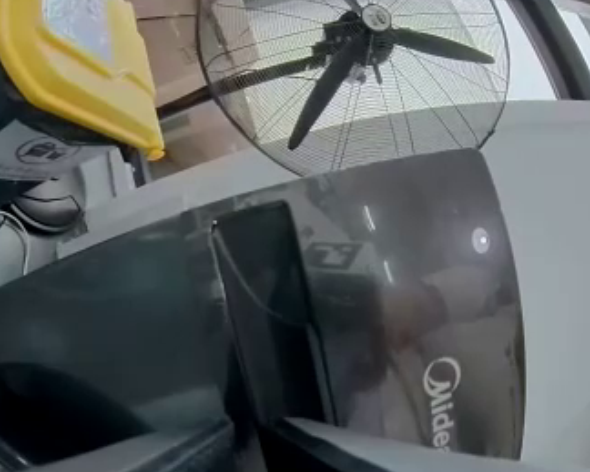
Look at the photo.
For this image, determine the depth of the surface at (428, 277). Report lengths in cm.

about 12.5 centimetres

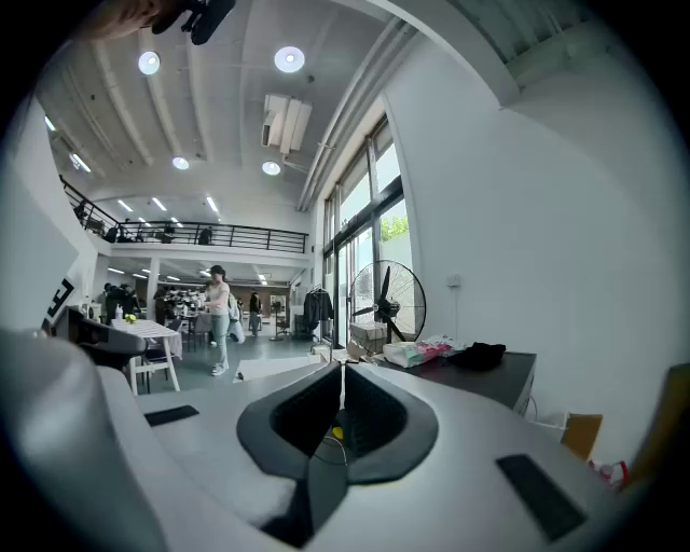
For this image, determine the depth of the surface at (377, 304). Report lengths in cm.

about 127.8 centimetres

